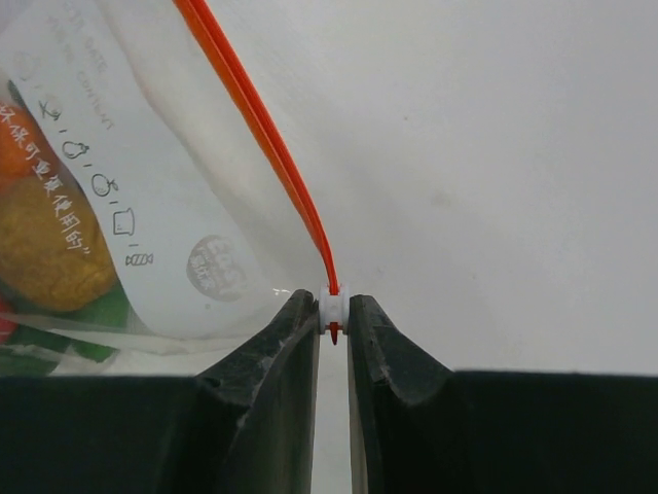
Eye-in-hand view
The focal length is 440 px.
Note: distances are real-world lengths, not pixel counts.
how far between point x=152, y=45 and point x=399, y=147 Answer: 19.7 cm
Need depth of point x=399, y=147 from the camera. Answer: 35.8 cm
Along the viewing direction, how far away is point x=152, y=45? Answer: 31.2 cm
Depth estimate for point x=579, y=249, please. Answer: 40.3 cm
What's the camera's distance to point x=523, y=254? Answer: 38.8 cm
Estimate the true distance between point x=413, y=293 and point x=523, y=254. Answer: 11.1 cm
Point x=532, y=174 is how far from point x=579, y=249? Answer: 8.5 cm
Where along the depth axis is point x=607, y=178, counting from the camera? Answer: 41.1 cm
